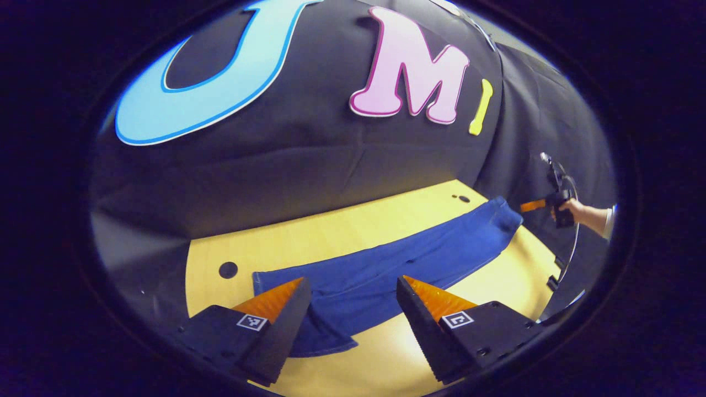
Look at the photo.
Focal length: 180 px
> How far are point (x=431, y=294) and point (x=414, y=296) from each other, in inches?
About 0.5 in apart.
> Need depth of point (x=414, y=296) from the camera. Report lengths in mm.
Estimated at 100 mm.
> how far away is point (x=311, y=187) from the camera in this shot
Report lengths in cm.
Point (x=311, y=187) sits about 36.7 cm away.
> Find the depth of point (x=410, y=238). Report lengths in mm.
428 mm, roughly.
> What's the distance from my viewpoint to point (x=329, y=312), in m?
It's about 0.258 m away.
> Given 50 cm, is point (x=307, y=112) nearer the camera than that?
yes
